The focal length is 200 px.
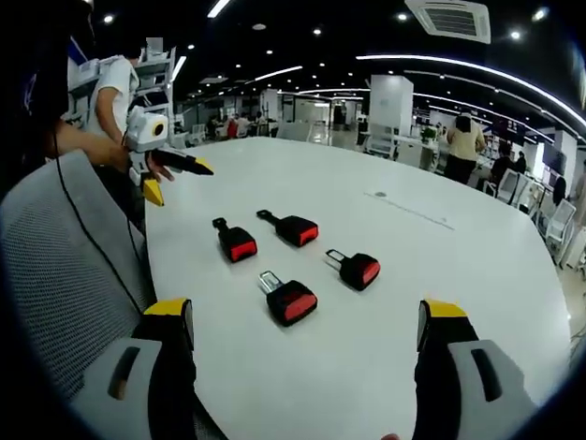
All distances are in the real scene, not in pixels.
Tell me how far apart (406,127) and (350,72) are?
2582 mm

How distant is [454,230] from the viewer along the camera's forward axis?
45.9cm

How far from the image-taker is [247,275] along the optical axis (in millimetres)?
304

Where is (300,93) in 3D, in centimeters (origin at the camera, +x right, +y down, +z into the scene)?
(21.4, -429.7, 577.1)

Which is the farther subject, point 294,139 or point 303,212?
point 294,139

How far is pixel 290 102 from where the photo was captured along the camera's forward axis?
5795 mm

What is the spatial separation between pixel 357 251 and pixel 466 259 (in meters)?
0.296

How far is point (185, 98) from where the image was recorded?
208.08 inches

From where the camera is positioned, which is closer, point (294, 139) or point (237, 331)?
point (237, 331)

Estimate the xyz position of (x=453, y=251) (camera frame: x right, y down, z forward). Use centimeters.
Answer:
(39.4, 7.7, 36.8)

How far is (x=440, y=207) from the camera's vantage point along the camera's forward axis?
0.613m

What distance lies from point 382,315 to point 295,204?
369 mm

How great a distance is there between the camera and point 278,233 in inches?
15.64

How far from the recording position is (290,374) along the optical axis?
0.168 meters

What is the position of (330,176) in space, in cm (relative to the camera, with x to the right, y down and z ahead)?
(15.3, -17.7, 78.6)

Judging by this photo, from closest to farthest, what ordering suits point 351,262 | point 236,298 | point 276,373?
point 276,373 < point 236,298 < point 351,262

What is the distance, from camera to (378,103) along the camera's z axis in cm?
359.9

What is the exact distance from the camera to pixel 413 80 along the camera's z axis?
3709 mm

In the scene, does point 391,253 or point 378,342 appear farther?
point 391,253

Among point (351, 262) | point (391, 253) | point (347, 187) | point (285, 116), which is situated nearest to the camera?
point (351, 262)

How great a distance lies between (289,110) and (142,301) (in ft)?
22.138

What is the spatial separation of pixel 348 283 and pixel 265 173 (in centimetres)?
60.1

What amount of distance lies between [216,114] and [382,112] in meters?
5.287
